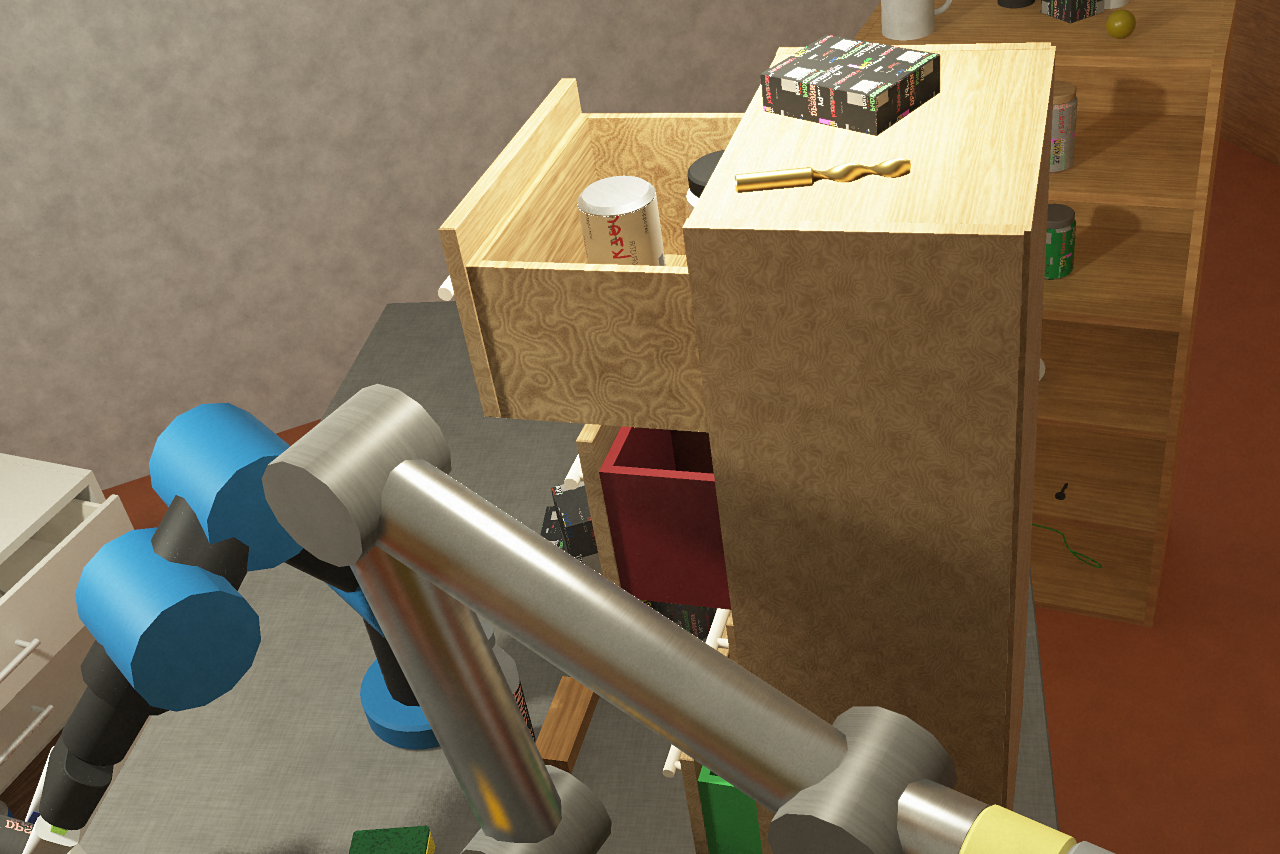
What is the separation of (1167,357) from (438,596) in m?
1.978

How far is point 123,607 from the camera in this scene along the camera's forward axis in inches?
41.64

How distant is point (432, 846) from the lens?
1261mm

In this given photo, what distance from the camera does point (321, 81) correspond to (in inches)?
123.19

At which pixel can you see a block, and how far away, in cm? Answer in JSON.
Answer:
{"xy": [566, 724], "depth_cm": 134.6}

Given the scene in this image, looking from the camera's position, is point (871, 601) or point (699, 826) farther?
point (699, 826)

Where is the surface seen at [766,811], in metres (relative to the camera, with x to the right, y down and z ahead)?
(0.103, 0.312, 1.094)

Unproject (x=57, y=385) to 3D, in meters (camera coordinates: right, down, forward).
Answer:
(-1.411, -0.101, 3.264)

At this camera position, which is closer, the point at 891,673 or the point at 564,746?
the point at 891,673

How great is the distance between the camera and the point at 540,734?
4.398 ft

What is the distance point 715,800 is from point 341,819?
0.402m

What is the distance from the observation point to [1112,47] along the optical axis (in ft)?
6.643

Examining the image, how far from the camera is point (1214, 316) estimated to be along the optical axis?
3418 millimetres

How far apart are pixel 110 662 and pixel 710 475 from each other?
52.1cm

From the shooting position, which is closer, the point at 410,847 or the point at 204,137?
the point at 410,847

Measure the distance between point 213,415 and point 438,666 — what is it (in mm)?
373

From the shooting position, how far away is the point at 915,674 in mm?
951

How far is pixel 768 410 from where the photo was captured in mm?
847

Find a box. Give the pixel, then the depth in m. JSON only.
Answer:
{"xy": [851, 84], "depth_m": 0.852}
